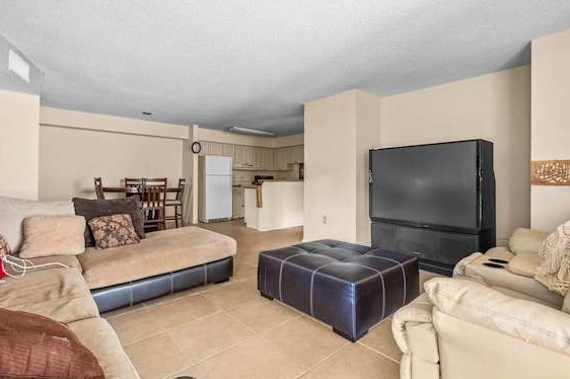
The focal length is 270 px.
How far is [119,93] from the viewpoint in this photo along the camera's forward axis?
386 cm

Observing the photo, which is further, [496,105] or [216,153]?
[216,153]

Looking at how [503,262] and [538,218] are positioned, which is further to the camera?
[538,218]

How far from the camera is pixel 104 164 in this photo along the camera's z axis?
18.1 feet

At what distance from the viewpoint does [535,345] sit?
903 millimetres

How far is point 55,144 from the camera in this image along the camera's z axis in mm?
4966

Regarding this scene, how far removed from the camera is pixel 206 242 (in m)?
2.54

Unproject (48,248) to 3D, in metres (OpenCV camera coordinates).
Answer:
(-1.86, 0.46, 2.05)

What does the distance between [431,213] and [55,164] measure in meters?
6.34

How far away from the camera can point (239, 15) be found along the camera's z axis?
2.06m

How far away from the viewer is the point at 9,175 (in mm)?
2843

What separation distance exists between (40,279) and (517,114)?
4.68 m

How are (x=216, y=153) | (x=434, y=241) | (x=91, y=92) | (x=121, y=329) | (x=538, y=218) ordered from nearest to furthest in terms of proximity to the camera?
1. (x=121, y=329)
2. (x=538, y=218)
3. (x=434, y=241)
4. (x=91, y=92)
5. (x=216, y=153)

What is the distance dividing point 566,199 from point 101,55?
14.6 feet

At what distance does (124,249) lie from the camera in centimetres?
223

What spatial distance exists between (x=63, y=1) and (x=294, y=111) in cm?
359

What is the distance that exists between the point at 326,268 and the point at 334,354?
0.53 m

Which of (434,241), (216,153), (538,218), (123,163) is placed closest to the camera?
(538,218)

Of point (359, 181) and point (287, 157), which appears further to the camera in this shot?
point (287, 157)

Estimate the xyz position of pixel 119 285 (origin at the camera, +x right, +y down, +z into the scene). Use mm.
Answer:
(-1269, 730, 2023)

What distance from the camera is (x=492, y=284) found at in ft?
5.85

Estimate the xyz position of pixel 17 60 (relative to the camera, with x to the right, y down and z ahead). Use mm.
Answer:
(-2602, -1257, 2524)

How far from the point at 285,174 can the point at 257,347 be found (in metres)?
6.71
